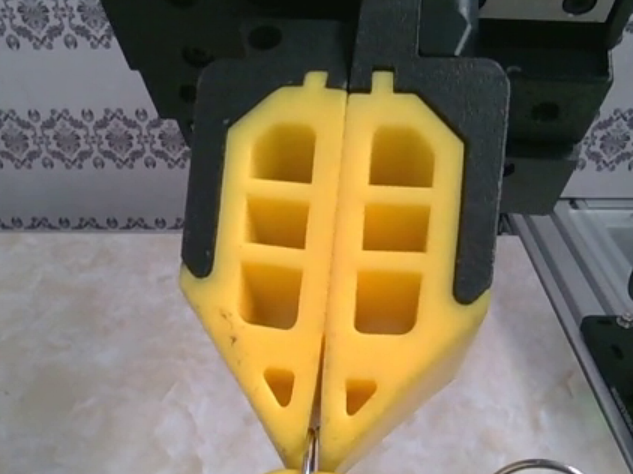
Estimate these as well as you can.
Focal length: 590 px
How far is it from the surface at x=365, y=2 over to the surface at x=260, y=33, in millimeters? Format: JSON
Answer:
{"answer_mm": 21}
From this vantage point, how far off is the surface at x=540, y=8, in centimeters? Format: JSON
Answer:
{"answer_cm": 11.7}
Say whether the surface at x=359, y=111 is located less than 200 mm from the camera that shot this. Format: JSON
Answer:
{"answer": true}
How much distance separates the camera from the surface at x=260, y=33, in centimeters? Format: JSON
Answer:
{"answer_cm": 11.3}
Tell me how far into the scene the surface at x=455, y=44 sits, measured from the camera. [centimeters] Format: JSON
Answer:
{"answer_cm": 10.0}
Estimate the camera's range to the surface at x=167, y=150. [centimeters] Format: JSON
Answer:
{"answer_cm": 66.3}
